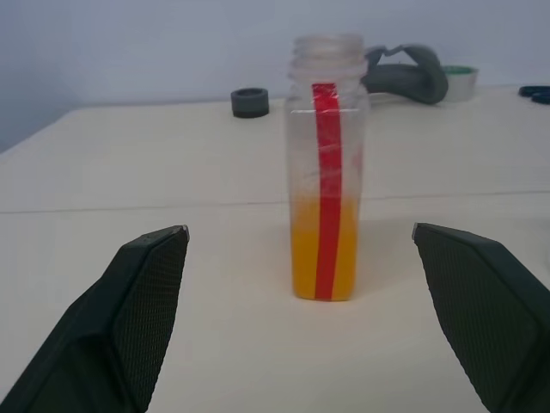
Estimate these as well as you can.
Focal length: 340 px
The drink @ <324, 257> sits 20.5 cm from the camera.
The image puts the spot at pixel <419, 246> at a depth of 10.0 cm.
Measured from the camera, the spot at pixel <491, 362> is 6.9 cm away.
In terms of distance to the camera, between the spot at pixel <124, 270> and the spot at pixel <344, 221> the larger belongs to the spot at pixel <344, 221>.
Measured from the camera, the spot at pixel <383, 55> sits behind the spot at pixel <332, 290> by 31.1 cm.
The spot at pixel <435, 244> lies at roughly 9.1 cm from the camera.
